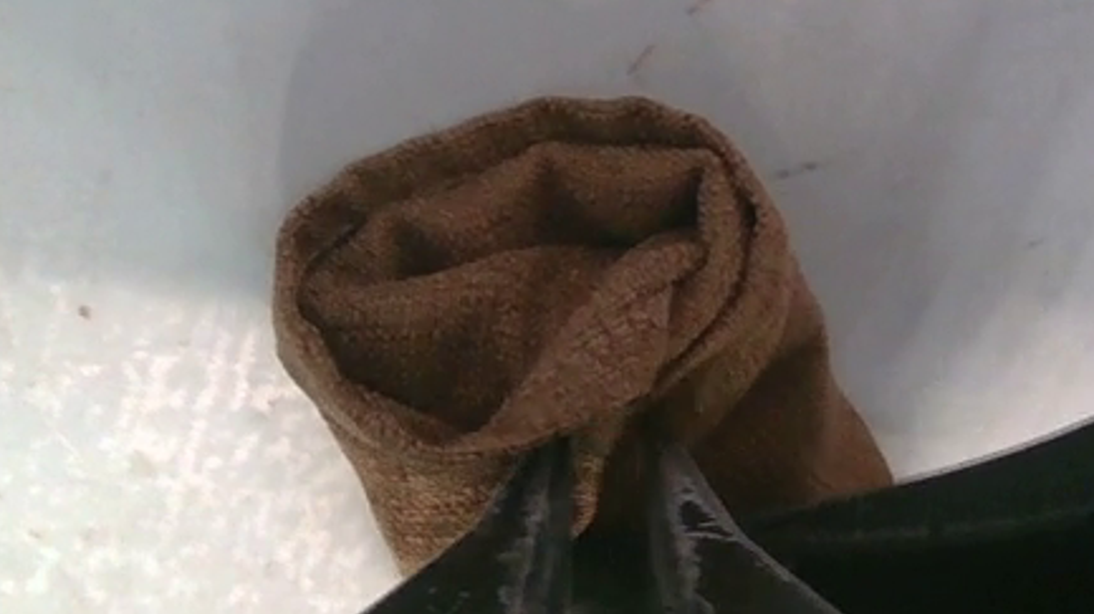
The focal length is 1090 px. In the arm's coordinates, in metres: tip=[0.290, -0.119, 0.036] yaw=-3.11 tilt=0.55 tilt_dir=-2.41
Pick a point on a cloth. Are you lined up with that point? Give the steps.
Cloth: pixel (541, 286)
Where the gripper would land: (611, 462)
Gap right in the picture ≈ -0.006 m
Gap up in the picture ≈ 0.026 m
Picture right, in the arm's axes = (cos(yaw), sin(yaw)) = (cos(-3.11), sin(-3.11)) = (-1.000, -0.032)
Picture up, in the arm's axes = (-sin(yaw), cos(yaw)) = (0.032, -1.000)
Move = gap right × picture right + gap up × picture up = -0.006 × (-1.000, -0.032) + 0.026 × (0.032, -1.000) = (0.007, -0.026) m
New position = tip + move = (0.290, -0.119) + (0.007, -0.026) = (0.297, -0.145) m
Length of the move = √(0.007² + (-0.026)²) = 0.027 m
Lined up (within 0.02 m)? 0.027 ≥ 0.02, so no
